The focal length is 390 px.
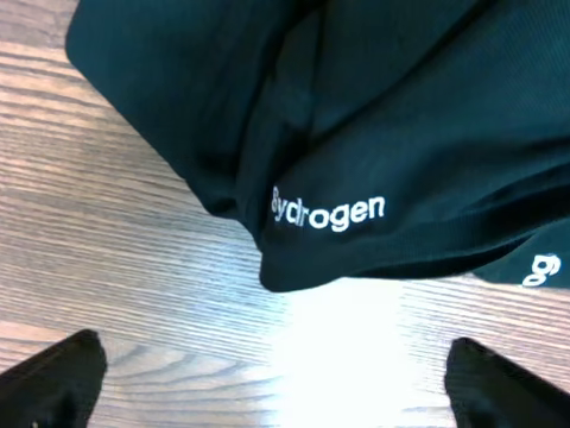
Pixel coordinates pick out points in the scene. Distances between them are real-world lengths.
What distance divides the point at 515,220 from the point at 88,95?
187 mm

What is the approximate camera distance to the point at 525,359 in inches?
8.42

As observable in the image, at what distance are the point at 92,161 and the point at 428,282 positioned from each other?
17.8 centimetres

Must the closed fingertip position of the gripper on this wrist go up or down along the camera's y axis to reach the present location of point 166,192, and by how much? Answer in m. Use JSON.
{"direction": "up", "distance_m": 0.045}

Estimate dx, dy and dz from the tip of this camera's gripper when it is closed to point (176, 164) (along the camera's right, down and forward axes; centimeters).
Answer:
(-4.6, -5.6, 7.8)

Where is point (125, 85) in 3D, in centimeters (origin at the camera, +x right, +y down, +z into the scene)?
(-6.9, -5.5, 16.4)

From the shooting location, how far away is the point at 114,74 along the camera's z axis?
0.163 meters

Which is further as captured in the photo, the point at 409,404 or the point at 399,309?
the point at 409,404

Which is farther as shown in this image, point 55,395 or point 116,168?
point 116,168

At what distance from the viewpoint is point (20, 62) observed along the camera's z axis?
168 millimetres

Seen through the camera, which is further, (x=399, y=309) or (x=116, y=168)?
(x=399, y=309)

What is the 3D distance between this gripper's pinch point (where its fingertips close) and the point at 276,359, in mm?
142

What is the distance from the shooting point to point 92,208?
19.6cm

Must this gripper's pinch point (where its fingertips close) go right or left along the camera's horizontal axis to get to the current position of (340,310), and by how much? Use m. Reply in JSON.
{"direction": "right", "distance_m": 0.033}

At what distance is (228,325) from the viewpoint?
220 mm

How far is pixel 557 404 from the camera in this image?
6.2 centimetres

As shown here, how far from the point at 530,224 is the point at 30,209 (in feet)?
0.759

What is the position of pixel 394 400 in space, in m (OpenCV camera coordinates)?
(0.067, 0.113, 0.233)

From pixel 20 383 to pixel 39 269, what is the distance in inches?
6.88

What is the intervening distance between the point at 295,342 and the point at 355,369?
0.040 metres

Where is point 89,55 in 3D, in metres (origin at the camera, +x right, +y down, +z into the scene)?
(-0.083, -0.067, 0.161)

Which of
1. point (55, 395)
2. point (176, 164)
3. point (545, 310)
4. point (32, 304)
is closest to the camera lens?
point (55, 395)

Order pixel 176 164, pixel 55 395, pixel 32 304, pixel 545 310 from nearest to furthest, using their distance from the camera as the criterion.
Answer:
pixel 55 395 < pixel 176 164 < pixel 545 310 < pixel 32 304

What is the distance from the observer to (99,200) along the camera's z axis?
0.193 m

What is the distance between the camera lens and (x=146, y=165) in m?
0.184

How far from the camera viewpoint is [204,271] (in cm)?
20.6

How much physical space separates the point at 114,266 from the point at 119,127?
78mm
